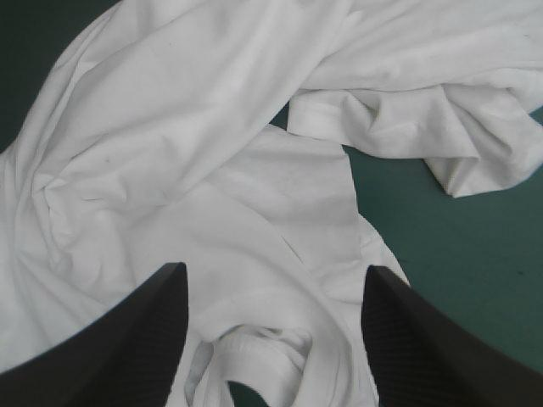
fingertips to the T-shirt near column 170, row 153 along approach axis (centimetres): 13.9
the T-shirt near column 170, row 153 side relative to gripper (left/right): left
